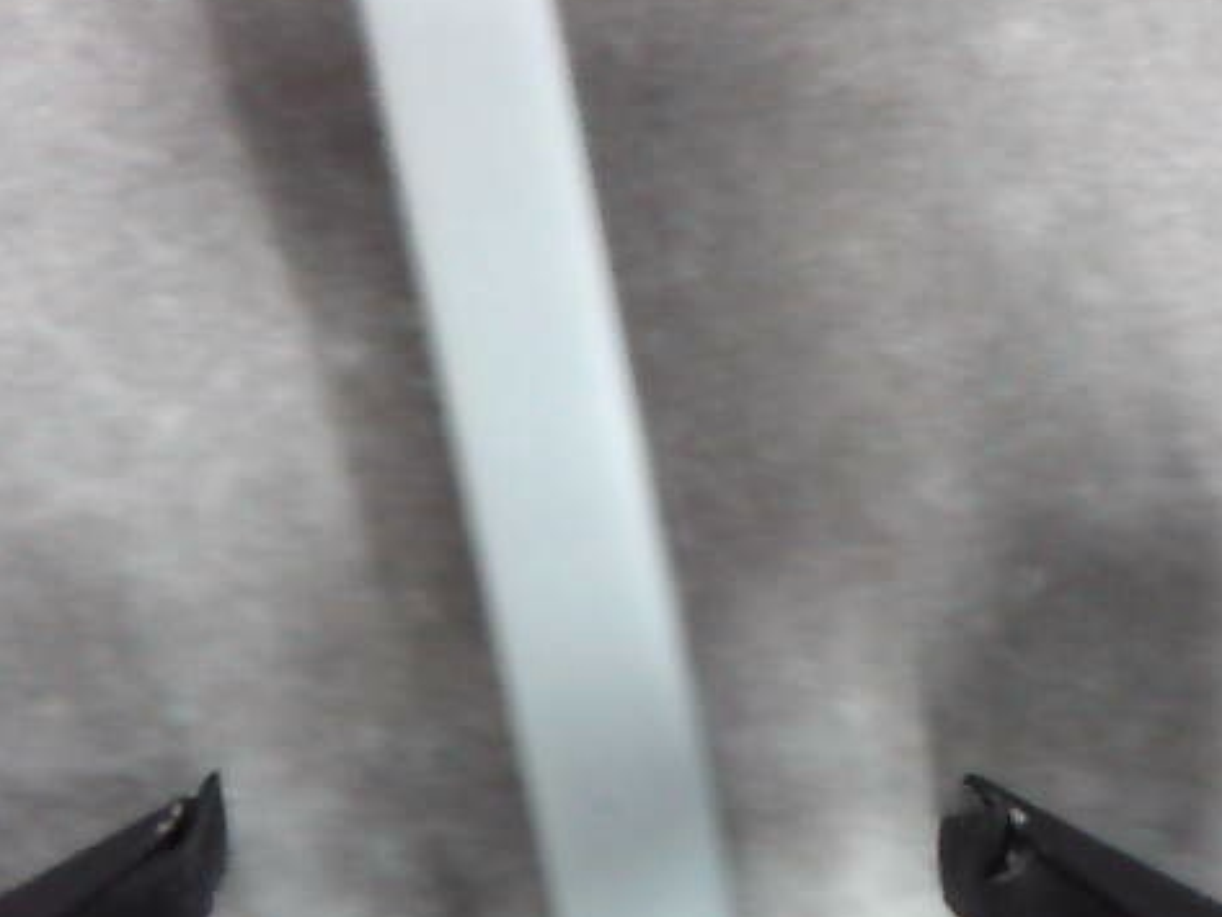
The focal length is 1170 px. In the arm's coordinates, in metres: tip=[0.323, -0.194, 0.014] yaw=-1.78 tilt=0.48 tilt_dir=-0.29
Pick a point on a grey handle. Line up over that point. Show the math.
Grey handle: pixel (556, 610)
Spot straight below the gripper: (589, 819)
Offset right in the image: about -0.004 m
Offset up in the image: about 0.023 m
Image right, in the arm's axes = (cos(yaw), sin(yaw)) = (cos(-1.78), sin(-1.78)) = (-0.208, -0.978)
Image up, in the arm's axes = (-sin(yaw), cos(yaw)) = (0.978, -0.208)
Move = offset right * image right + offset up * image up = -0.004 * (-0.208, -0.978) + 0.023 * (0.978, -0.208) = (0.023, -0.001) m
New position = tip + move = (0.323, -0.194) + (0.023, -0.001) = (0.346, -0.195) m
Distance to move = sqrt(0.023^2 + (-0.001)^2) = 0.023 m
Lined up before moving (within 0.02 m)? 0.023 >= 0.02, so no
